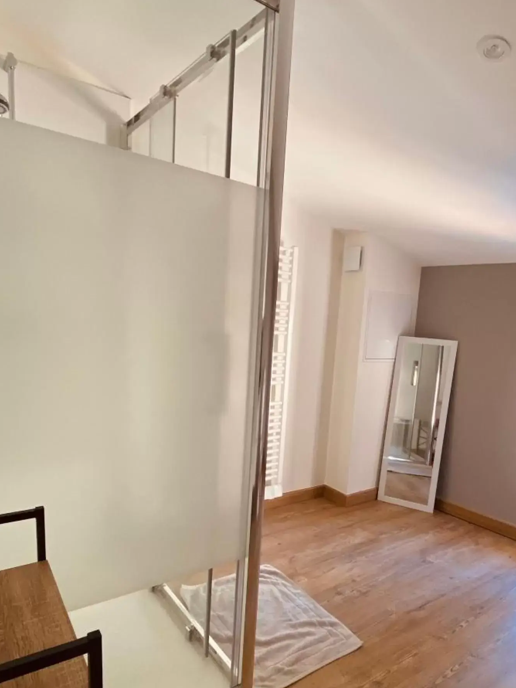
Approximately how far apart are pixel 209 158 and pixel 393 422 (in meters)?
2.65

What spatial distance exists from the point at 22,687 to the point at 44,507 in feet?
1.81

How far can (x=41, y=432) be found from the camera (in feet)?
4.12

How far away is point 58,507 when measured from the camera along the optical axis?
1288mm

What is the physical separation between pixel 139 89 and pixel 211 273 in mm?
1310

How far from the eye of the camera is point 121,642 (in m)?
1.90

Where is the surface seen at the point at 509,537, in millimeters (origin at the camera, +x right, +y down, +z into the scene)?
(1819, 1406, 3124)

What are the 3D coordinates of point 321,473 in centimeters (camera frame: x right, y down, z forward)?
(54, 109, 379)

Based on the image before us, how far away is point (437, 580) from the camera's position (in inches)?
100

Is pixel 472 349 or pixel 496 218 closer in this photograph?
pixel 496 218

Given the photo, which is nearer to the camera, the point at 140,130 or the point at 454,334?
the point at 140,130

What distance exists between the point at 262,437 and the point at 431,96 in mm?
1358

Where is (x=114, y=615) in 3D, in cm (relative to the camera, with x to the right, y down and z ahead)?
(-62, 120, 202)

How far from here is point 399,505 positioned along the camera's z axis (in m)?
3.67

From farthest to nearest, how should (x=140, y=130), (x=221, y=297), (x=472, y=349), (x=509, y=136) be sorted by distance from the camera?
1. (x=472, y=349)
2. (x=140, y=130)
3. (x=509, y=136)
4. (x=221, y=297)

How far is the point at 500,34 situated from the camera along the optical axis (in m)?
1.43

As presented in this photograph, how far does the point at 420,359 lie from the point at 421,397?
312 millimetres

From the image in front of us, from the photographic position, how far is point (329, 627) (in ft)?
6.88

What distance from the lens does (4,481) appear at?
47.9 inches

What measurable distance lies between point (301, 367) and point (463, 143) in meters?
1.97

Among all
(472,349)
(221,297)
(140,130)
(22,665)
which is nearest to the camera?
(22,665)

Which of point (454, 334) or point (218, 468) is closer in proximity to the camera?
point (218, 468)

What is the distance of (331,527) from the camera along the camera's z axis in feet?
10.6
